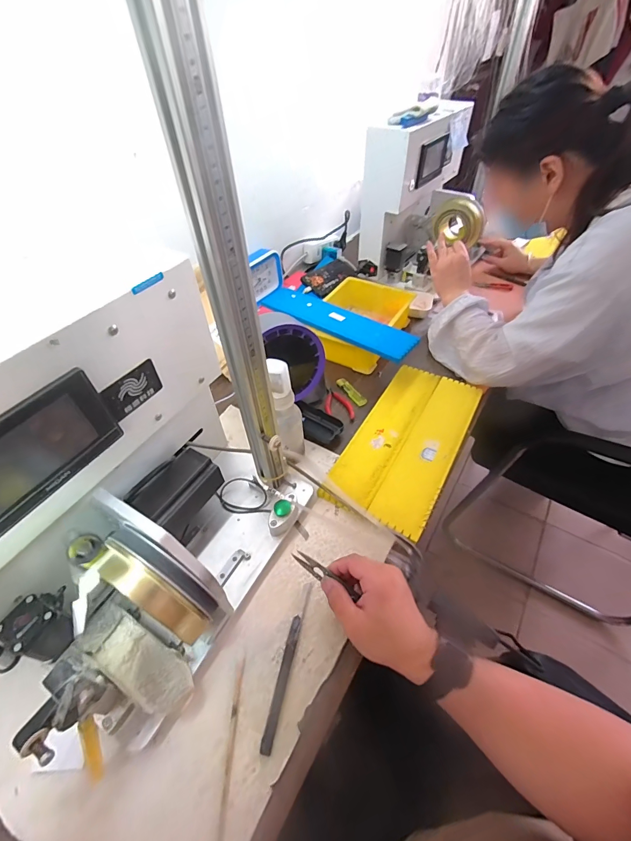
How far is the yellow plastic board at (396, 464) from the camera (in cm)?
62.5
